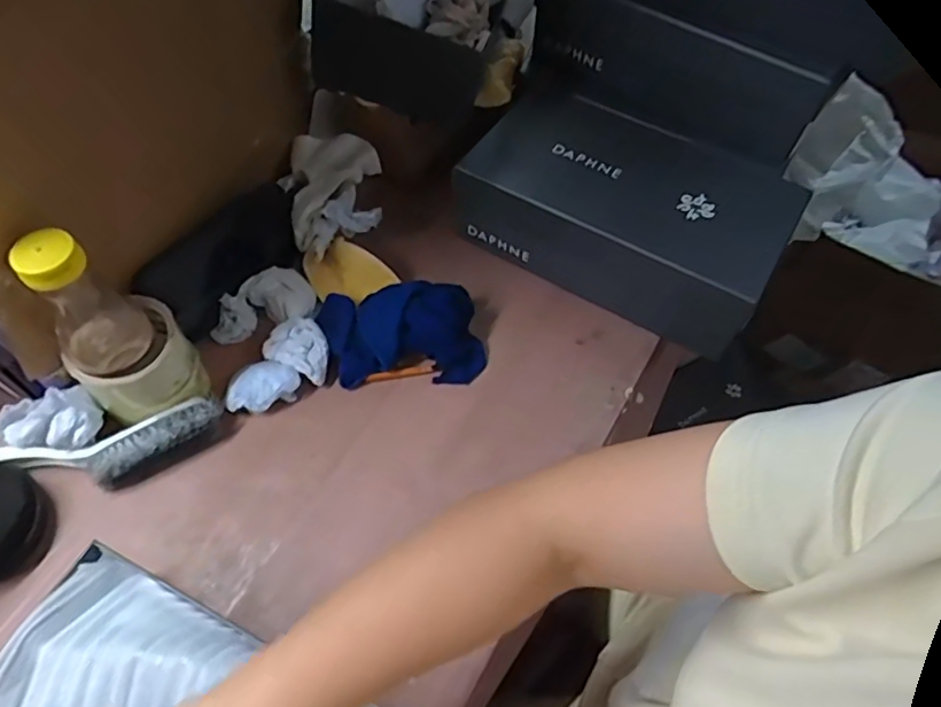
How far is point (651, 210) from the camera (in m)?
0.603
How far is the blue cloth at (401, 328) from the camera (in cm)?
59.6
